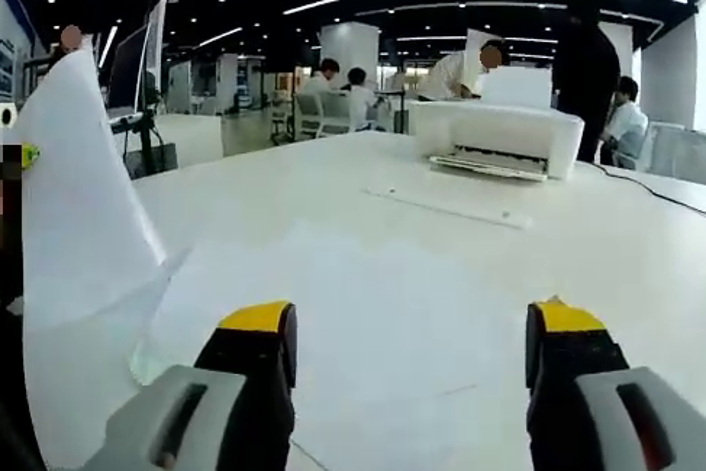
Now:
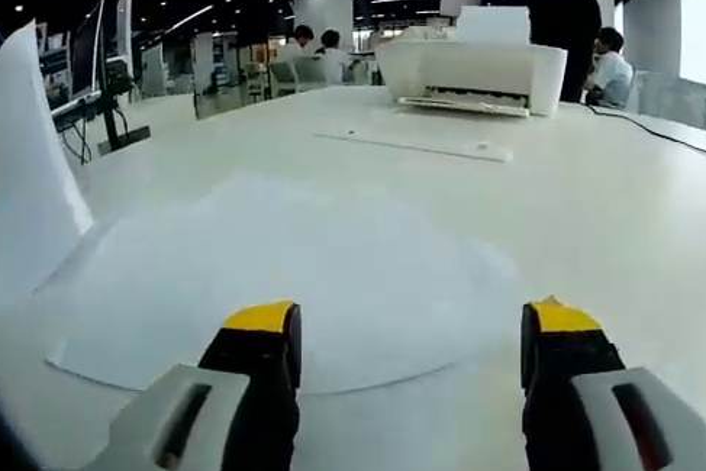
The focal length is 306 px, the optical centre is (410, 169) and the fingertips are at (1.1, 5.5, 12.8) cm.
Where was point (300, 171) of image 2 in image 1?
[347, 228]
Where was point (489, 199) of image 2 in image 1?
[509, 264]
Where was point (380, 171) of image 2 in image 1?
[418, 234]
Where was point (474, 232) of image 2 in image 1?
[497, 292]
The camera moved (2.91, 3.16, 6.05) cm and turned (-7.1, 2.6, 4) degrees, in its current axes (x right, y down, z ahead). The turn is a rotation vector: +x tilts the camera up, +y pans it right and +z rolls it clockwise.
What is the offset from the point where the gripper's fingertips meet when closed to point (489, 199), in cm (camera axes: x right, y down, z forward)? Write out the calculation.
Match in image 1: (509, 264)
Lens distortion: too large to triangulate
Depth by eye ≈ 25.8 cm
Right of the camera ≈ 6.9 cm
Down from the camera ≈ 2.5 cm
Offset = (right, down, depth) - fingertips = (6.9, 2.5, 25.8) - (1.1, 5.5, 12.8) = (5.8, -3.0, 13.0) cm
Would the fingertips close on that exact spot? no
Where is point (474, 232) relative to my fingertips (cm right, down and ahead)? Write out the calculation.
Match in image 1: (497, 292)
Lens distortion: too large to triangulate
Depth by eye ≈ 21.1 cm
Right of the camera ≈ 4.6 cm
Down from the camera ≈ 4.5 cm
Offset = (right, down, depth) - fingertips = (4.6, 4.5, 21.1) - (1.1, 5.5, 12.8) = (3.5, -1.0, 8.3) cm
Would the fingertips close on that exact spot? no
